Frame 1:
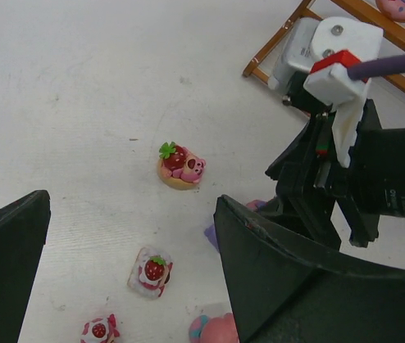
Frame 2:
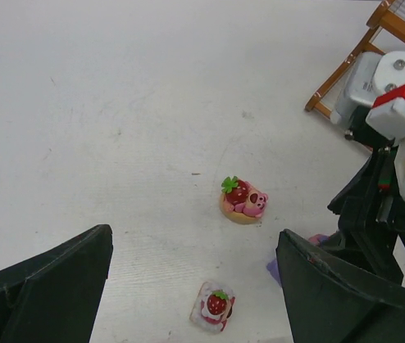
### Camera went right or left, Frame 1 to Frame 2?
left

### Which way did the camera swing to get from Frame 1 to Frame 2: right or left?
left

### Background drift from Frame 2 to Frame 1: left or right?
left

